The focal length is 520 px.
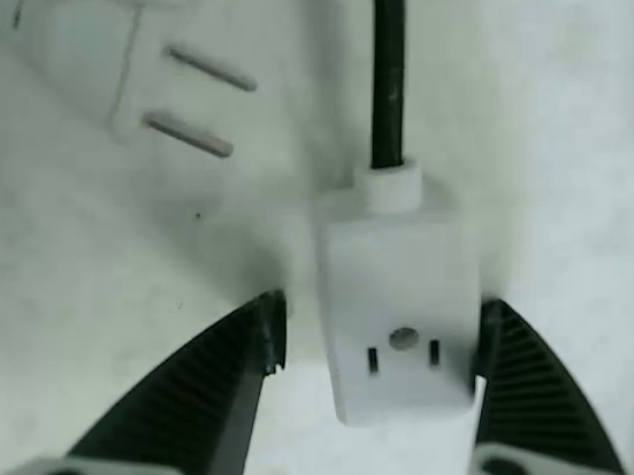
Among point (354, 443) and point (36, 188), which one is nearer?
point (36, 188)

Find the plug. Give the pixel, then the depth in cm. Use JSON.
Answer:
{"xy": [75, 37], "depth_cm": 8.6}

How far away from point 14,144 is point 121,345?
52 millimetres

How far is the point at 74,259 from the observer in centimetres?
11.7

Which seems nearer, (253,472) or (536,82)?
(536,82)

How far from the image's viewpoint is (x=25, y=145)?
0.345 ft

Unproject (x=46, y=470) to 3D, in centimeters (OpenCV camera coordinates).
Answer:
(-3.7, 3.2, 7.2)

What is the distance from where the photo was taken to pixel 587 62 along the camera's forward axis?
93mm

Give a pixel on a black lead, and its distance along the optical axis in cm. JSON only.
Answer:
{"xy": [387, 61], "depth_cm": 8.1}

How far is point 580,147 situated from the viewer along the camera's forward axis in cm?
10.1

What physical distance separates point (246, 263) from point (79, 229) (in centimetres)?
3.6

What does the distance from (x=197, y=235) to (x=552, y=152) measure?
0.075 metres

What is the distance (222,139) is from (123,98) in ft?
0.066

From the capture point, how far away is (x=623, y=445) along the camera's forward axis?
13.8 cm

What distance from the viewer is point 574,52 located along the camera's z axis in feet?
0.305

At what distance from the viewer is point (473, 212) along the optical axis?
108 mm

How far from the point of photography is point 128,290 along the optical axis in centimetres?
12.0

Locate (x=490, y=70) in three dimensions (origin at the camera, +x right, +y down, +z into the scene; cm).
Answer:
(3.2, -3.0, 9.5)

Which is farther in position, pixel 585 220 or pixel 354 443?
pixel 354 443

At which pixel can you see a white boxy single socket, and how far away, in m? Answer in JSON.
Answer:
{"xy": [402, 267], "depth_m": 0.091}
